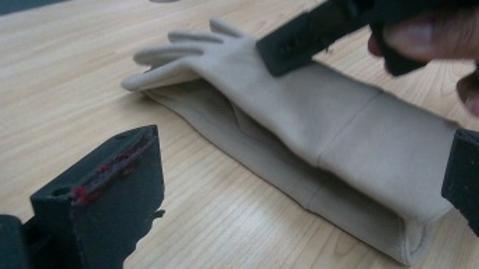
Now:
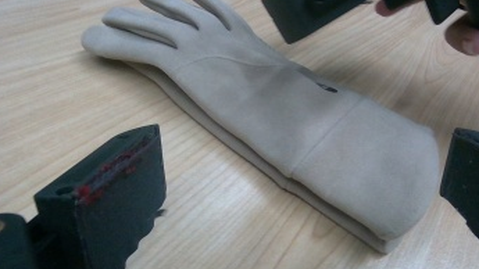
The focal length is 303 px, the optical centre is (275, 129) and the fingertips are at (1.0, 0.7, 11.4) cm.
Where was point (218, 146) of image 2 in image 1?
[243, 172]
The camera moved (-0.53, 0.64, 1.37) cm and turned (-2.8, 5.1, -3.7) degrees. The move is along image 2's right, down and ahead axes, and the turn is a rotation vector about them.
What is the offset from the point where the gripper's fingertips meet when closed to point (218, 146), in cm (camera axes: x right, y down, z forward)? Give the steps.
Match in image 1: (243, 172)
Lens distortion: small
Corrected for the turn = (243, 172) rotated by (2.8, -5.1, 3.7) degrees = (213, 154)
Parallax in y = 154 − 146 = 8 px, too small to triangulate
Depth ≈ 17.6 cm
Right of the camera = (x − centre x) × depth / focal length = (218 − 275) × 17.6 / 303 = -3.3 cm
Down from the camera = (y − centre y) × depth / focal length = (146 − 129) × 17.6 / 303 = 1.0 cm
From the fingertips = (right, down, depth) − fingertips = (-3.3, 1.0, 17.6) − (1.0, 0.7, 11.4) = (-4.3, 0.3, 6.2) cm
Between the fingers? no
